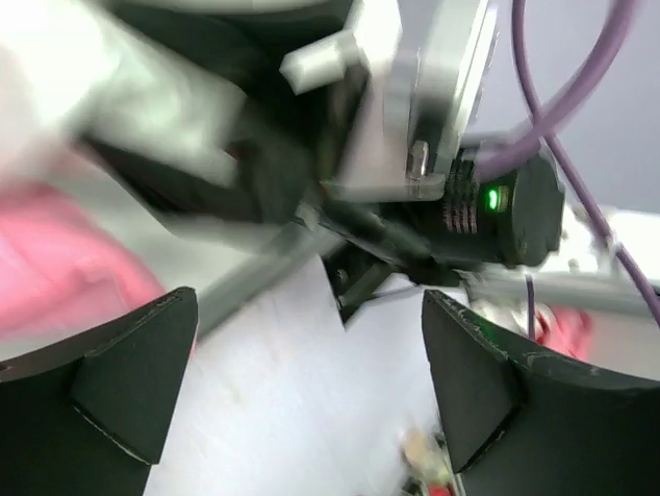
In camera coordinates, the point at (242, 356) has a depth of 18.0 in.
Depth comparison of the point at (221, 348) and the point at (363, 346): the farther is the point at (363, 346).
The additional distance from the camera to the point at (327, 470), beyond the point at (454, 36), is 18.1 in.
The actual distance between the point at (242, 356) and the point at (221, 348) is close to 1.2 in.
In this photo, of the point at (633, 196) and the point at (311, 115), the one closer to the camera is the point at (311, 115).
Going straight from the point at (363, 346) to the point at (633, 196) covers 18.0 in.
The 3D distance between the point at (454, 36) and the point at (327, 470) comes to 23.6 in.
